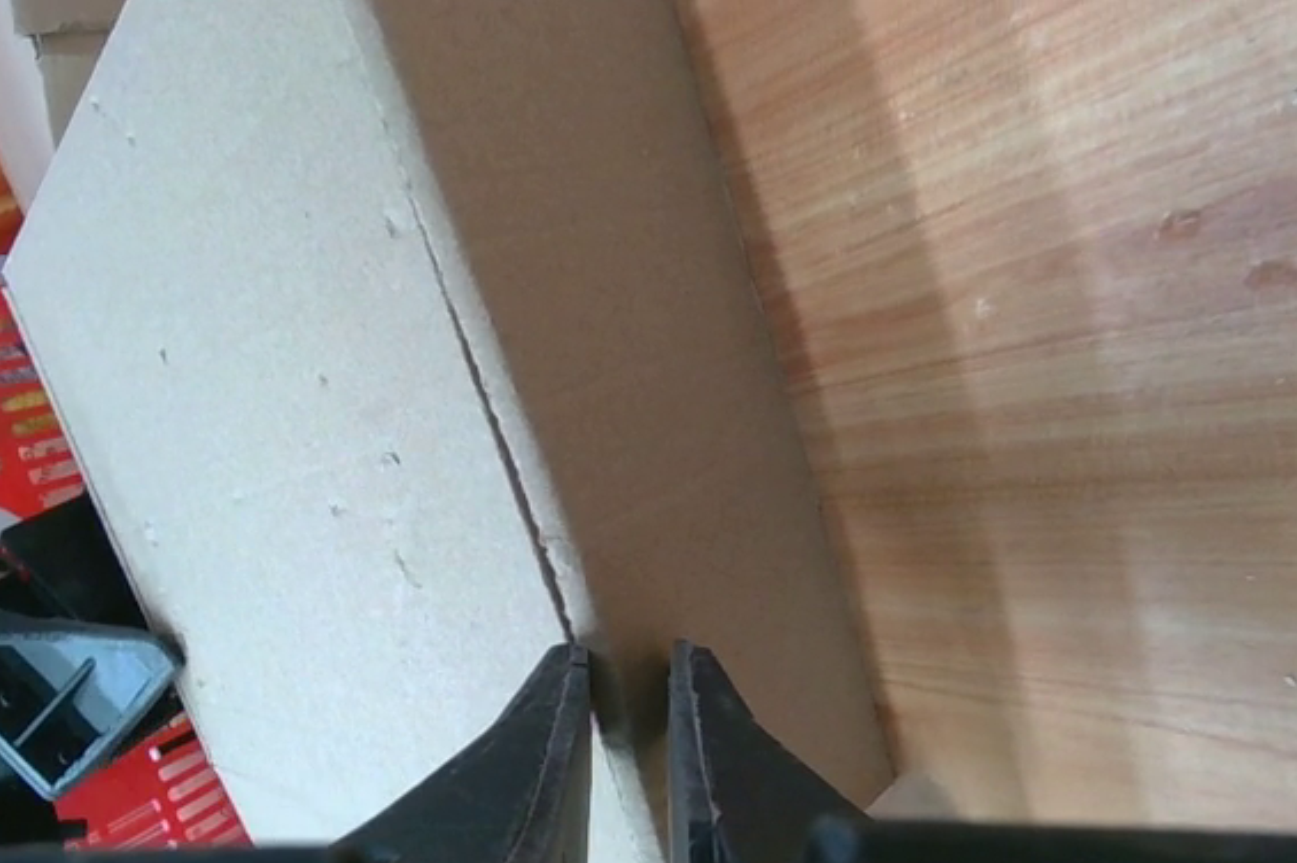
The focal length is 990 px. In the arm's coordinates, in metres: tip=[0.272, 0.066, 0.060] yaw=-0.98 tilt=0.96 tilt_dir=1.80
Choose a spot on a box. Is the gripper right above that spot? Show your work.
Box: pixel (288, 389)
Spot straight below the gripper: (750, 586)
Gap right in the picture: about -0.088 m
Gap up in the picture: about 0.017 m
Picture right, in the arm's axes = (cos(yaw), sin(yaw)) = (cos(-0.98), sin(-0.98)) = (0.557, -0.830)
Picture up, in the arm's axes = (-sin(yaw), cos(yaw)) = (0.830, 0.557)
Move = gap right * picture right + gap up * picture up = -0.088 * (0.557, -0.830) + 0.017 * (0.830, 0.557) = (-0.035, 0.083) m
Target = tip + move = (0.272, 0.066) + (-0.035, 0.083) = (0.237, 0.149) m
Distance to move = sqrt((-0.035)^2 + 0.083^2) = 0.090 m
Lined up (within 0.02 m)? 0.090 >= 0.02, so no
